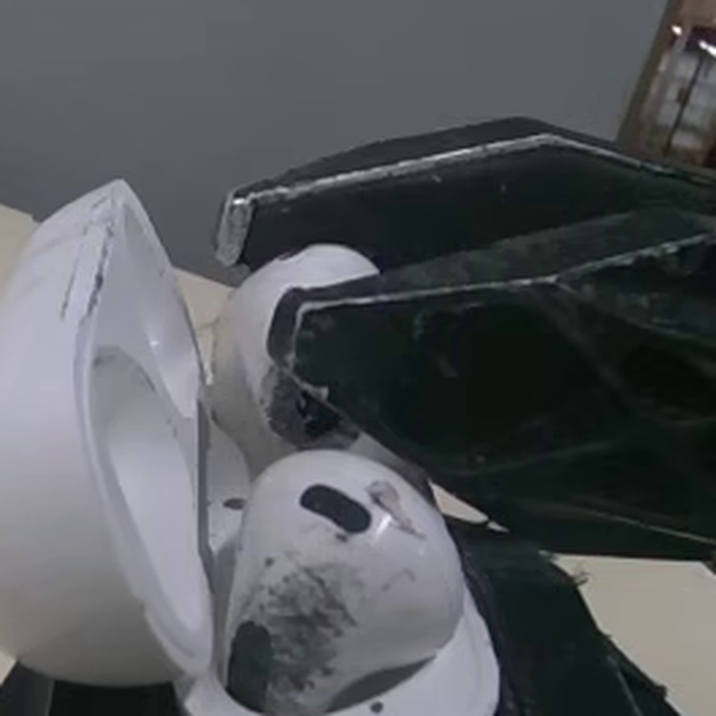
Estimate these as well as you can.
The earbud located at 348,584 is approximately 1.4 centimeters in width.
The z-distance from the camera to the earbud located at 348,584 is 6.4 centimeters.
